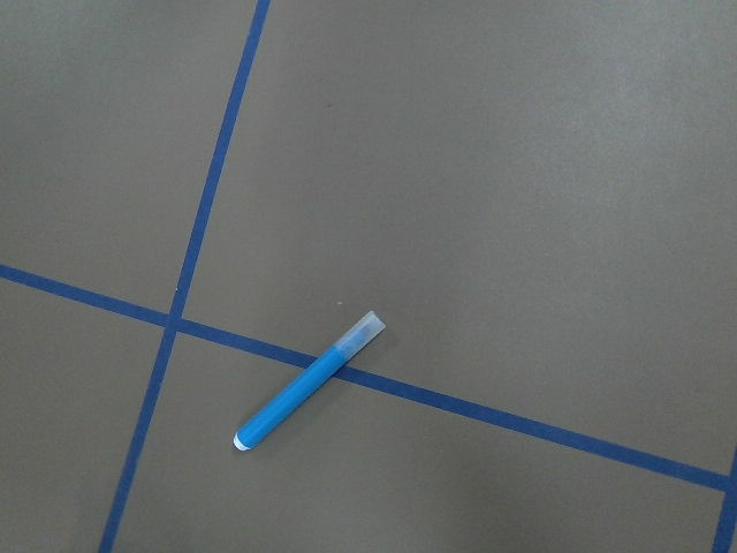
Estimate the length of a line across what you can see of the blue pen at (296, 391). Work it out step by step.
Real span ~ 13.3 cm
Endpoints: (236, 447), (378, 318)
Span in pixels = sqrt((378 - 236)**2 + (447 - 318)**2) = 192 px
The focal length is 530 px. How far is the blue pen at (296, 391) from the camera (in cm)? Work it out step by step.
Depth = focal length * real span / span in pixels = 530 * 13.3 / 192 = 36.7 cm
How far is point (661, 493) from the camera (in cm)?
33.5
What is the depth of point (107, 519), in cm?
38.7
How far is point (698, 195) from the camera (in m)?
0.351
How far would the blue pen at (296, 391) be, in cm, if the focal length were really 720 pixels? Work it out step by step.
Depth = focal length * real span / span in pixels = 720 * 13.3 / 192 = 49.9 cm
